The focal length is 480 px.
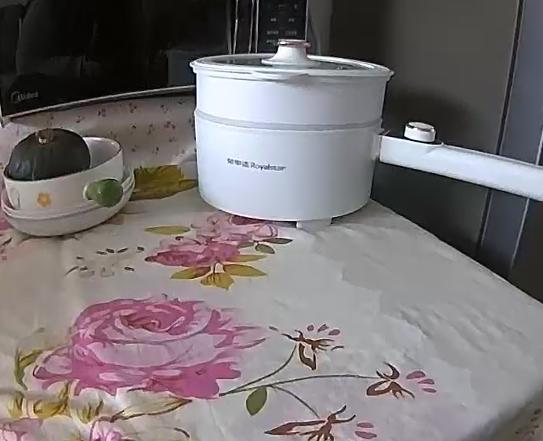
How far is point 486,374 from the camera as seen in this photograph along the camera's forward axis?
31.5cm

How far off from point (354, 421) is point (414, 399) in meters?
0.05

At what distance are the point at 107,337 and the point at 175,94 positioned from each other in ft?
1.45

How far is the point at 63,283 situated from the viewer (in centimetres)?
43.6

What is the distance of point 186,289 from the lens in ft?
1.39

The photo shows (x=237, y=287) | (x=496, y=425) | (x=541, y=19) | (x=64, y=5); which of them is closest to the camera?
(x=496, y=425)

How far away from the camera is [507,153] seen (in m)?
0.56

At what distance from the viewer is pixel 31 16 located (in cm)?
55.3

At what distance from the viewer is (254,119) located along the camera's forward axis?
48.6 cm

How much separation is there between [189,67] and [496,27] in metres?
0.42

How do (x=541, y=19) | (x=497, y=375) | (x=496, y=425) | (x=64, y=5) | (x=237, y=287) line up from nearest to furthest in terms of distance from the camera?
(x=496, y=425) < (x=497, y=375) < (x=237, y=287) < (x=541, y=19) < (x=64, y=5)

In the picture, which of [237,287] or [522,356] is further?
[237,287]

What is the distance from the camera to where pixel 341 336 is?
1.182 feet

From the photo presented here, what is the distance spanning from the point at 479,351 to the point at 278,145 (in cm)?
28.0

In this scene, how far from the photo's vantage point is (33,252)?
495 millimetres

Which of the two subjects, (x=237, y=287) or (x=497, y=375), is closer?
(x=497, y=375)

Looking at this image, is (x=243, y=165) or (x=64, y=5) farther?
(x=64, y=5)

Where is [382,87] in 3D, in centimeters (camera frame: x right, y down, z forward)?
(12.1, -15.5, 52.8)

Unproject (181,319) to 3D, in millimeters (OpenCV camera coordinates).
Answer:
(-74, 78, 384)

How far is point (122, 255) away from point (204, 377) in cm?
21.2

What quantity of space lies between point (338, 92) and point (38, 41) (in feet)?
1.34

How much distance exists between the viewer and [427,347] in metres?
0.35

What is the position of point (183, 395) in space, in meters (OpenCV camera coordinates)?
(-0.060, 0.113, 0.301)
